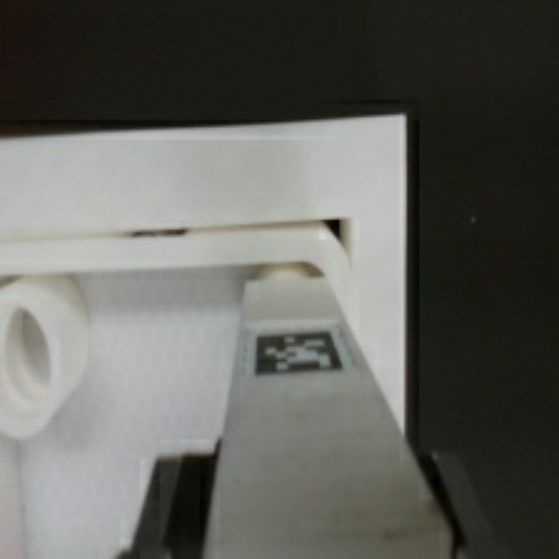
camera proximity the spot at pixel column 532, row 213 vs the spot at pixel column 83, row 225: The spot at pixel column 83, row 225
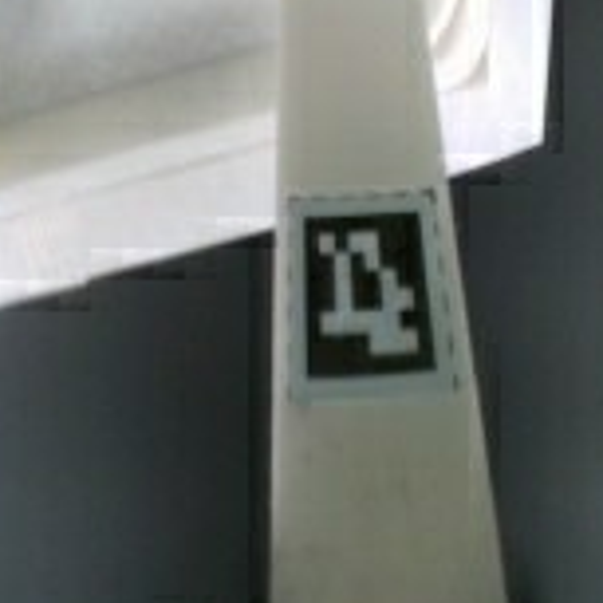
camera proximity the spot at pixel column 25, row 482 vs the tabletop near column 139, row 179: The tabletop near column 139, row 179
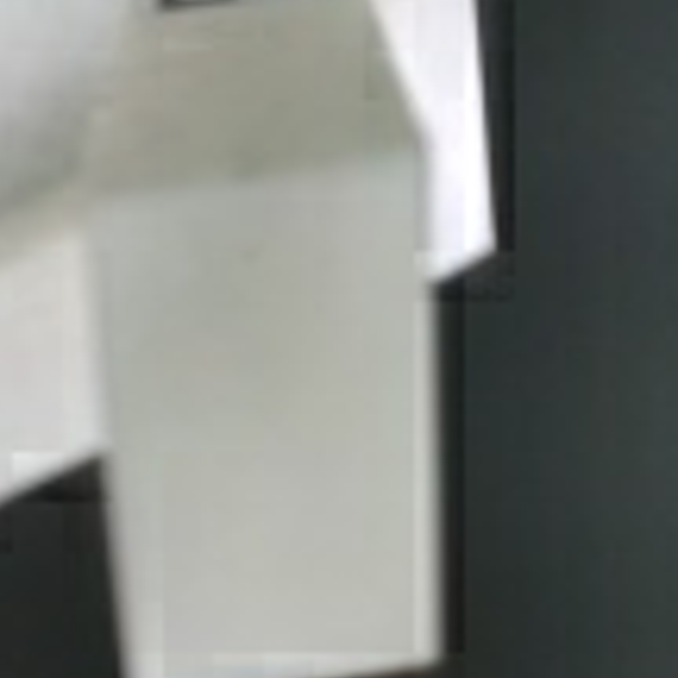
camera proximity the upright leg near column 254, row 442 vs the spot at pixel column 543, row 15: The upright leg near column 254, row 442
